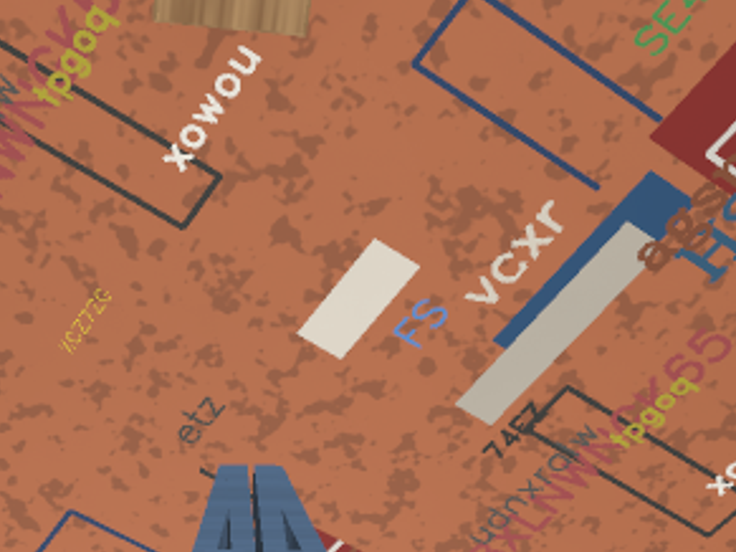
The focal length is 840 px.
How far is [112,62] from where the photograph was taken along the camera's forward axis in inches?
9.23

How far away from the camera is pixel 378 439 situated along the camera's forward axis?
1.043 ft

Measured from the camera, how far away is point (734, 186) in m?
0.288

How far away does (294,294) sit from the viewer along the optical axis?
28.3 cm

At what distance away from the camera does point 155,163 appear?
0.828ft

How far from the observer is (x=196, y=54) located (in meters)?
0.238

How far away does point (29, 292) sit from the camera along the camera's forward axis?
0.267 meters
